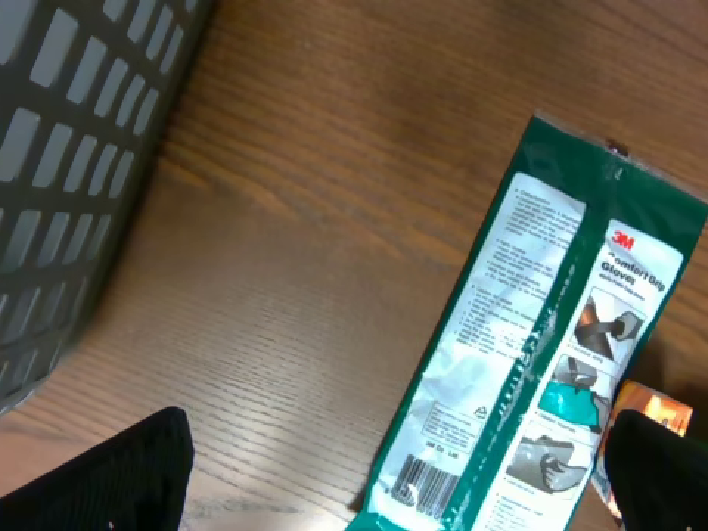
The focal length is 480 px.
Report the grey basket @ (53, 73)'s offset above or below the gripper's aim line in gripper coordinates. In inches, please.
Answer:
For the arm to point straight at the grey basket @ (53, 73), its up/down shift in the gripper's frame is 2.4 inches up.
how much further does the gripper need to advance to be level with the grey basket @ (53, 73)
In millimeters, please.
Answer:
110 millimeters.
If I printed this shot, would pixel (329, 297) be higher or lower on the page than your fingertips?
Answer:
In the shot, pixel (329, 297) appears higher than the fingertips.
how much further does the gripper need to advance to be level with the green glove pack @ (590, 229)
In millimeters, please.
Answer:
220 millimeters.
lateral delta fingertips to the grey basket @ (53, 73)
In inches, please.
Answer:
Should be 4.7 inches to the left.
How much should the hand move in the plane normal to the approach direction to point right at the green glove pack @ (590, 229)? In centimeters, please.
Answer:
You'd move 12.7 centimeters to the right and 4.4 centimeters down.
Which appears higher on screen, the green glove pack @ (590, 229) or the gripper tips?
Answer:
In the image, the green glove pack @ (590, 229) appears higher than the gripper tips.
